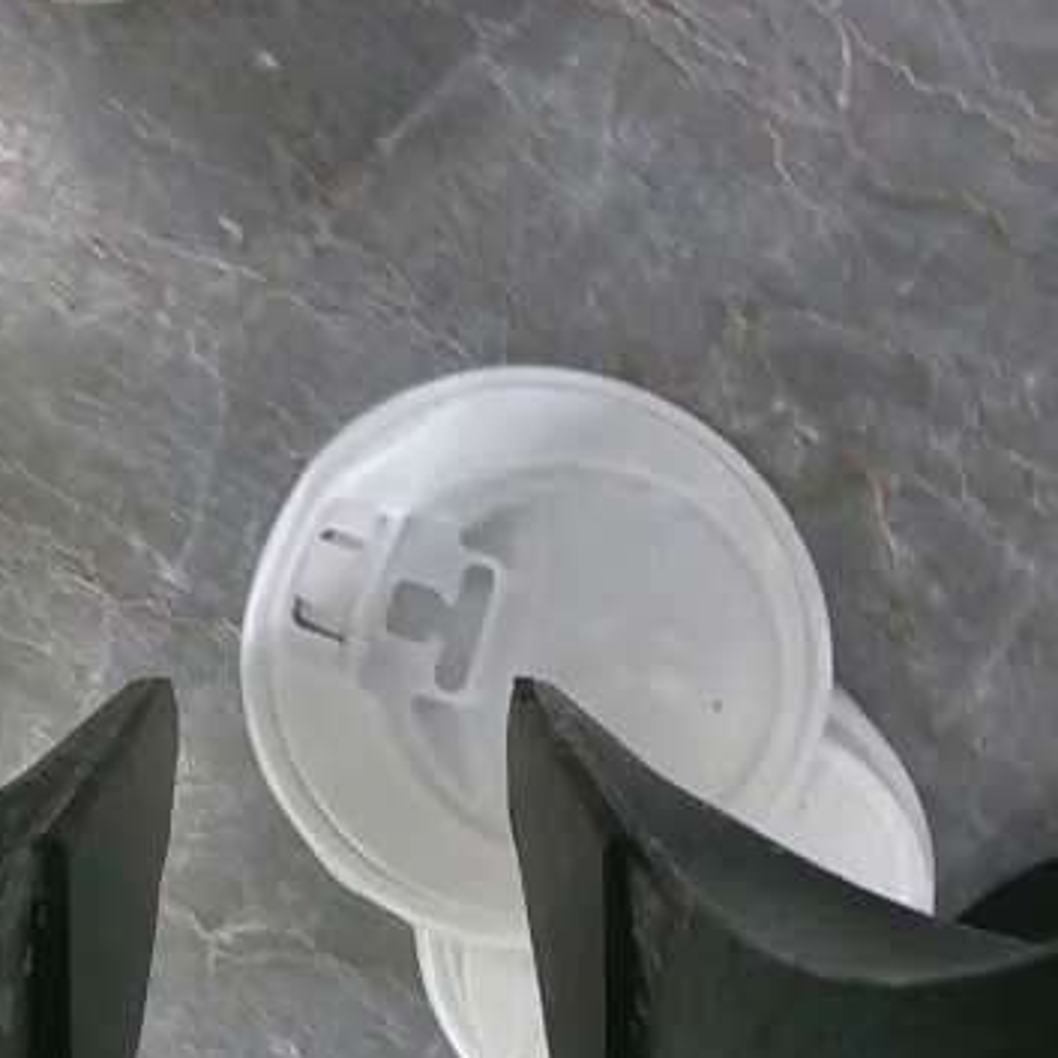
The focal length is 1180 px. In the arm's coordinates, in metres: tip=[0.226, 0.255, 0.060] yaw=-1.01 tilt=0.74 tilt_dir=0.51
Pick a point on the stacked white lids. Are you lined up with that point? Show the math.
Stacked white lids: at (529, 621)
Where the gripper would land, going straight down: (335, 667)
Error right in the image ≈ 0.028 m
Error up in the image ≈ 0.006 m
Image right, in the arm's axes = (cos(yaw), sin(yaw)) = (cos(-1.01), sin(-1.01)) = (0.532, -0.847)
Image up, in the arm's axes = (-sin(yaw), cos(yaw)) = (0.847, 0.532)
Move = error right × image right + error up × image up = 0.028 × (0.532, -0.847) + 0.006 × (0.847, 0.532) = (0.020, -0.021) m
Target = tip + move = (0.226, 0.255) + (0.020, -0.021) = (0.246, 0.234) m
Length of the move = √(0.020² + (-0.021)²) = 0.029 m
Lined up (within 0.02 m)? 0.029 ≥ 0.02, so no
